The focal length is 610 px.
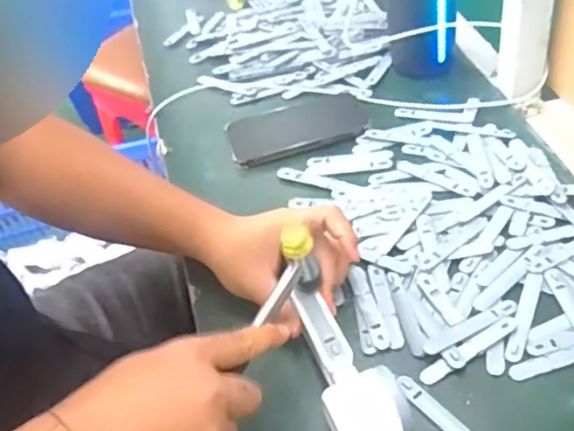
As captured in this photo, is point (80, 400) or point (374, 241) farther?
point (374, 241)

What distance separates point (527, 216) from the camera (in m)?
0.575

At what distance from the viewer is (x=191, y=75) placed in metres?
0.875

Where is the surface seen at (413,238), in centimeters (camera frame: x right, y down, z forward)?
(12.4, 2.2, 58.3)

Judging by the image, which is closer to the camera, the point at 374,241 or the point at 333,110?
the point at 374,241

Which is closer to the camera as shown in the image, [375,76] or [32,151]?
[32,151]

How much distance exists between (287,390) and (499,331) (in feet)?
0.612

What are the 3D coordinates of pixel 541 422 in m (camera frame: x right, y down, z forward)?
(0.196, 0.159, 0.429)

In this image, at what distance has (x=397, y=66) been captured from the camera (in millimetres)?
823

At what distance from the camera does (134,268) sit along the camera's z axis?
79.1 cm

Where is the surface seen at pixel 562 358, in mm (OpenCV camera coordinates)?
(226, 116, 461)

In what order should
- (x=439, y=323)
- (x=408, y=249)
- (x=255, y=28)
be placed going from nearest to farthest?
(x=439, y=323), (x=408, y=249), (x=255, y=28)

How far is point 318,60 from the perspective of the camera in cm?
84.0

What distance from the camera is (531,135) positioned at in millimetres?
658

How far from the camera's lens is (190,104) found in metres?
0.819

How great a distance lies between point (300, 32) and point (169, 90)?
19.7 cm

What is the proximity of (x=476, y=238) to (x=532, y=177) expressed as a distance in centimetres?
10.1

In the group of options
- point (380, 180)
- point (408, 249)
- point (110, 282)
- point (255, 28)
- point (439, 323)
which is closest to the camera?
point (439, 323)

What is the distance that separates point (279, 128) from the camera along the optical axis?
75.1 cm

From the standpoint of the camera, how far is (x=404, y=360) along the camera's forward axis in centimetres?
49.4

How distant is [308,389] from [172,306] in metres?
0.311

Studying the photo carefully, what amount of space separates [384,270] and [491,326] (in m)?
0.115

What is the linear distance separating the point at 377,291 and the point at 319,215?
97 millimetres
